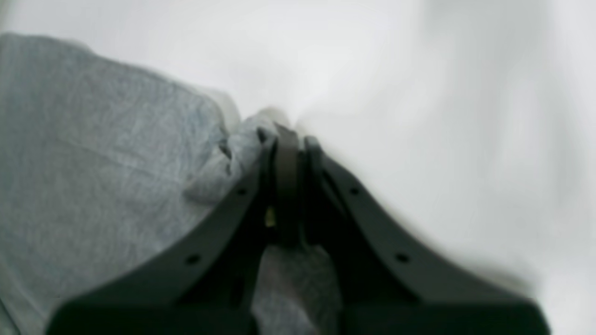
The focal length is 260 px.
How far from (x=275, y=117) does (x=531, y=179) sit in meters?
0.103

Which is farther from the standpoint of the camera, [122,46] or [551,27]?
[122,46]

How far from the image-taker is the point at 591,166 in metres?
0.079

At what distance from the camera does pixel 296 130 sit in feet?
0.397

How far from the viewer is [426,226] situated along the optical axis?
0.096 metres

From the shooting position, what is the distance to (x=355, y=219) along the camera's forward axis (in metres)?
0.072

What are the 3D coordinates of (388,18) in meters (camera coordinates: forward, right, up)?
(0.108, 0.038, 0.064)

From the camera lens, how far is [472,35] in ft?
0.314

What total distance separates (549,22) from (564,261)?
0.265 feet

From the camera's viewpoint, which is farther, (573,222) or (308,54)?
(308,54)

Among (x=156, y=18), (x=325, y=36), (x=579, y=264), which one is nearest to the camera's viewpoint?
(x=579, y=264)

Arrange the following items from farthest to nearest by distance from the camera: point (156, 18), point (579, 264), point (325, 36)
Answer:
point (156, 18) > point (325, 36) > point (579, 264)

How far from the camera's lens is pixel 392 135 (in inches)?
4.09

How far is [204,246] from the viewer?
0.062m

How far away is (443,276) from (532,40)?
92mm

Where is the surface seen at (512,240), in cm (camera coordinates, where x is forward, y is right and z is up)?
(8.6, 7.3, -2.5)

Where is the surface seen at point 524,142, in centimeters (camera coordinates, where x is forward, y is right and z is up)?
(8.7, 7.8, 0.9)

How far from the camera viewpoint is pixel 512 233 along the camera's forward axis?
0.282 feet

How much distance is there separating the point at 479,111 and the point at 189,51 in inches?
6.02

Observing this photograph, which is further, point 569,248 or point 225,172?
point 225,172

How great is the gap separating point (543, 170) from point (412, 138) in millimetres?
42

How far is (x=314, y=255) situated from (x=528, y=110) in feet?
0.304

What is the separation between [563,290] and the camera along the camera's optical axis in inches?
3.14
